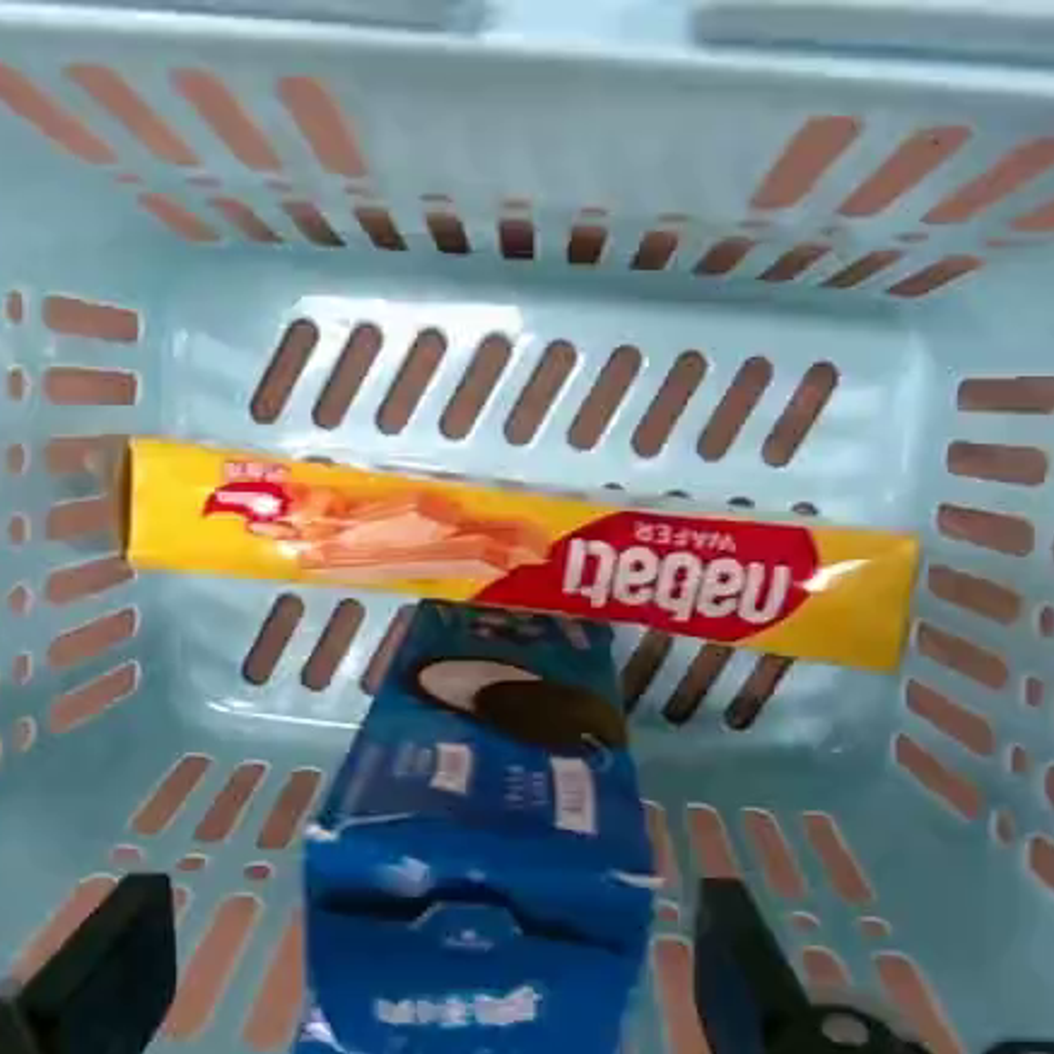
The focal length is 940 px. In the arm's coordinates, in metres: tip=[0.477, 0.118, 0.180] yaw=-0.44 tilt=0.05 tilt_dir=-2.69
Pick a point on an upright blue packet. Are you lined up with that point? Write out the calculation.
Upright blue packet: pixel (473, 905)
Going straight down, the gripper lands at: (441, 882)
Error right in the picture ≈ 0.005 m
Error up in the picture ≈ -0.004 m
Picture right, in the arm's axes = (cos(yaw), sin(yaw)) = (cos(-0.44), sin(-0.44)) = (0.905, -0.426)
Picture up, in the arm's axes = (-sin(yaw), cos(yaw)) = (0.426, 0.905)
Move = error right × picture right + error up × picture up = 0.005 × (0.905, -0.426) + (-0.004) × (0.426, 0.905) = (0.003, -0.006) m
Goal = tip + move = (0.477, 0.118) + (0.003, -0.006) = (0.480, 0.112) m
Length of the move = √(0.003² + (-0.006)²) = 0.007 m
Lined up (within 0.02 m)? 0.007 < 0.02, so yes
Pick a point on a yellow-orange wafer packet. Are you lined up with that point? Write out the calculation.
Yellow-orange wafer packet: pixel (510, 543)
Going straight down, the gripper lands at: (441, 882)
Error right in the picture ≈ 0.010 m
Error up in the picture ≈ 0.050 m
Picture right, in the arm's axes = (cos(yaw), sin(yaw)) = (cos(-0.44), sin(-0.44)) = (0.905, -0.426)
Picture up, in the arm's axes = (-sin(yaw), cos(yaw)) = (0.426, 0.905)
Move = error right × picture right + error up × picture up = 0.010 × (0.905, -0.426) + 0.050 × (0.426, 0.905) = (0.030, 0.041) m
Goal = tip + move = (0.477, 0.118) + (0.030, 0.041) = (0.507, 0.159) m
Length of the move = √(0.030² + 0.041²) = 0.051 m
Lined up (within 0.02 m)? 0.051 ≥ 0.02, so no
